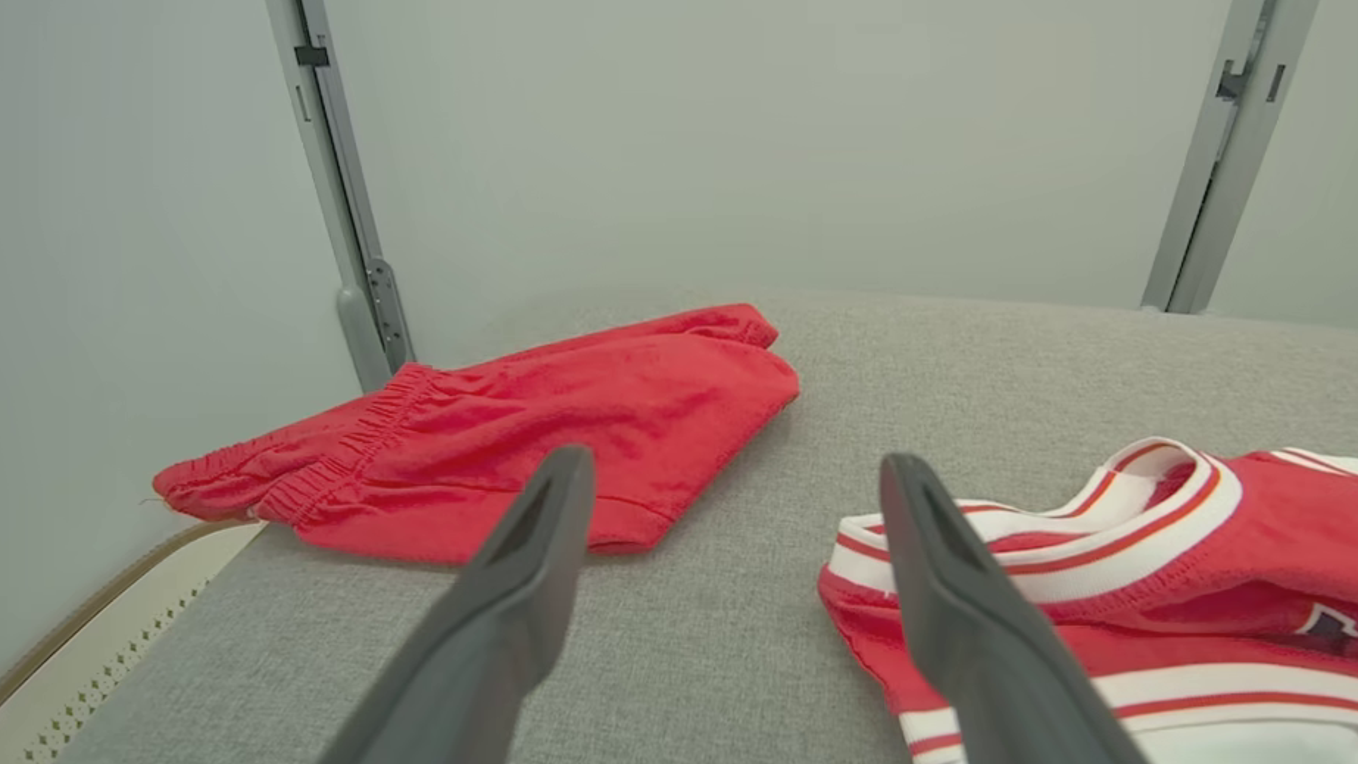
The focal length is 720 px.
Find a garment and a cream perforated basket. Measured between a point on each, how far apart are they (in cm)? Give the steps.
Garment: at (390, 476), depth ≈ 30.5 cm
Cream perforated basket: at (43, 699), depth ≈ 48.8 cm
Offset in the image plane ≈ 37.7 cm
Depth offset = 48.8 − 30.5 = 18.3 cm
Straight-line distance = √(offset in the image plane² + depth offset²) = √(37.7² + 18.3²) = 41.9 cm
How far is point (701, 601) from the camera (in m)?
0.263
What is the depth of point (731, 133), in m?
0.809
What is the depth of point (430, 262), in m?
0.955
